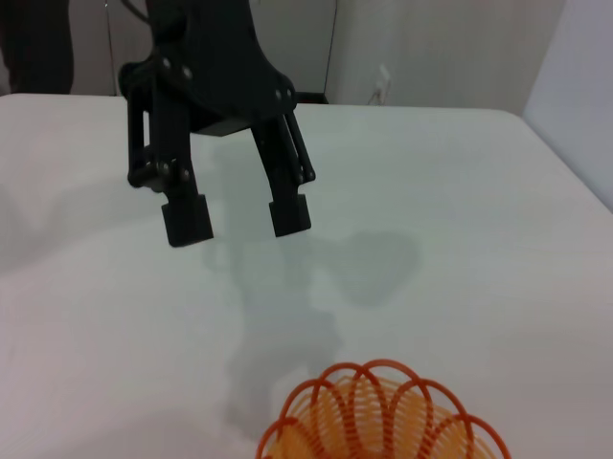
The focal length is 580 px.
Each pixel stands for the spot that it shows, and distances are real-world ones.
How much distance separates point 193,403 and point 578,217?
0.43 metres

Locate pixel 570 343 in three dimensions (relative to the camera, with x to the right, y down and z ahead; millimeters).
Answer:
(197, 86, 449)

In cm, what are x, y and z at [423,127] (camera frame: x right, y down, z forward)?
(13.3, -12.5, 69.6)

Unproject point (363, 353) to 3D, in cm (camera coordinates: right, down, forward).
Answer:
(3.6, 8.6, 41.1)

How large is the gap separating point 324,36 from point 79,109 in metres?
1.51

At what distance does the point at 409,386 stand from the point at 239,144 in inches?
13.99

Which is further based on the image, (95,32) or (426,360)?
(95,32)

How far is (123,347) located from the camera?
383 millimetres

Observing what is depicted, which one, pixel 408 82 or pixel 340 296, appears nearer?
pixel 340 296

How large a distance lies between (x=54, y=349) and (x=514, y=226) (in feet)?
1.36

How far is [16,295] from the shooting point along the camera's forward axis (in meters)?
0.40

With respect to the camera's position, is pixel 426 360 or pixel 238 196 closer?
pixel 426 360

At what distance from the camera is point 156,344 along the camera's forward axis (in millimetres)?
389

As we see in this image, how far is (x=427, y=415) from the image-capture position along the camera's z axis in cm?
31.8

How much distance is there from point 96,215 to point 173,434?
21.7 cm

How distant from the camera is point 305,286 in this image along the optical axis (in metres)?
0.45

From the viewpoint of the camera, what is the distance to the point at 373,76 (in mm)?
1554

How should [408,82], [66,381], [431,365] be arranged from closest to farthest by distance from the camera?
1. [66,381]
2. [431,365]
3. [408,82]

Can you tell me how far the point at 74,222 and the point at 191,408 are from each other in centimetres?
20.2

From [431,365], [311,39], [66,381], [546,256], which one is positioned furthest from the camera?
[311,39]

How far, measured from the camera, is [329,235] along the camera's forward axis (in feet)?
1.67

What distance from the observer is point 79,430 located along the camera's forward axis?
0.33 m

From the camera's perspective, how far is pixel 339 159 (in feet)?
2.00
